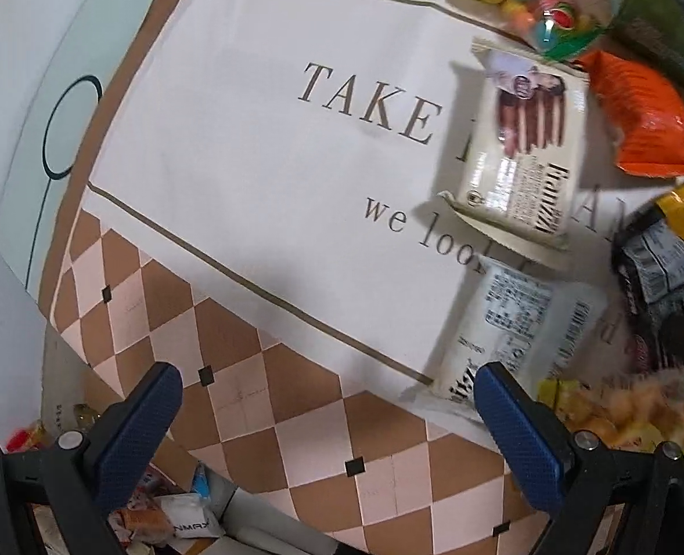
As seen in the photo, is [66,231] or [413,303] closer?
[413,303]

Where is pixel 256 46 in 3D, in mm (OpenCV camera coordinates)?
(-61, -170, 216)

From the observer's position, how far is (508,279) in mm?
175

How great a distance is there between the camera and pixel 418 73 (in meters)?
0.189

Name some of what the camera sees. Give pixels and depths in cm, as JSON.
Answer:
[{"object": "checkered cloth", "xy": [265, 434], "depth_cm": 22.2}]

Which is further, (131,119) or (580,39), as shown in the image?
(131,119)

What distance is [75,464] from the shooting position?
0.058 metres

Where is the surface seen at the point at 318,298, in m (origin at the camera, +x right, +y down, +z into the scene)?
(-0.014, 0.013, 0.209)

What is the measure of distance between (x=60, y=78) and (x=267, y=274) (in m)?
0.407

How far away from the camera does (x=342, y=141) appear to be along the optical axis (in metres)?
0.203

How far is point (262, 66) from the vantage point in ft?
0.705

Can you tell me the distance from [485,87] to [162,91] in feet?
0.806

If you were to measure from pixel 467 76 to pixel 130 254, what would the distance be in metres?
0.275

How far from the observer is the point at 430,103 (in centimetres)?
18.9

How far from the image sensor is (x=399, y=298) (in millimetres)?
198

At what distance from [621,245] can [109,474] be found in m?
0.245

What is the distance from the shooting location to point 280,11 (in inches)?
8.30
